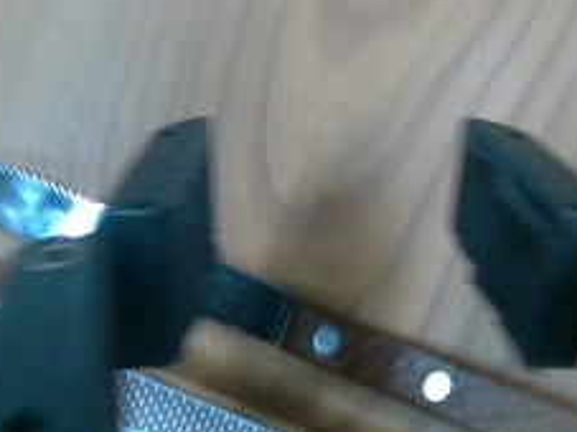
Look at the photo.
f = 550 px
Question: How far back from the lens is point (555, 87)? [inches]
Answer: 5.7 in

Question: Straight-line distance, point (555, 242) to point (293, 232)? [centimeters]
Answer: 7.4 cm

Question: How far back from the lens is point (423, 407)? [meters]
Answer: 0.137 m

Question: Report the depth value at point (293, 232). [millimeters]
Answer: 139 mm

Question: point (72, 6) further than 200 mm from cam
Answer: no

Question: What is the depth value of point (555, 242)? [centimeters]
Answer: 7.4 cm

